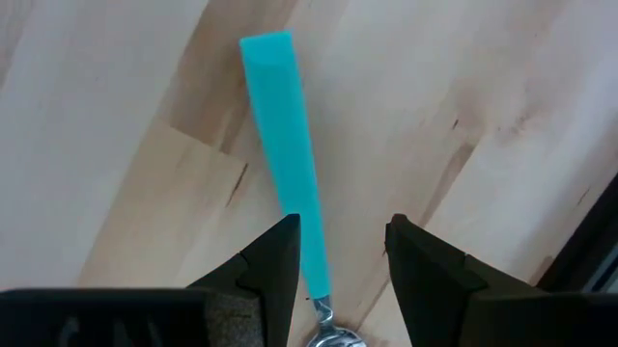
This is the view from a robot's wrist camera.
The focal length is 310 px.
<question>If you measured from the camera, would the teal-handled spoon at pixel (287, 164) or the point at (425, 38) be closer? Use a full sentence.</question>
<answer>Between the teal-handled spoon at pixel (287, 164) and the point at (425, 38), the one more in the foreground is the teal-handled spoon at pixel (287, 164).</answer>
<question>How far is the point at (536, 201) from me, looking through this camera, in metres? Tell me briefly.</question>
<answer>The point at (536, 201) sits 0.191 metres from the camera.</answer>
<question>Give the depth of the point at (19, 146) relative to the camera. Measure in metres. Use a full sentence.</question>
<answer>The range from the camera to the point at (19, 146) is 0.120 metres.</answer>
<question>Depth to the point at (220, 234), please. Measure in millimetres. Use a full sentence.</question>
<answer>Along the camera's viewing axis, the point at (220, 234) is 149 millimetres out.</answer>
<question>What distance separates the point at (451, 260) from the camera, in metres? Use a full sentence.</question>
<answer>In camera coordinates, the point at (451, 260) has a depth of 0.072 metres.</answer>
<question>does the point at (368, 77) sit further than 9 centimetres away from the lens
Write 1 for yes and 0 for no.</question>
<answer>1</answer>
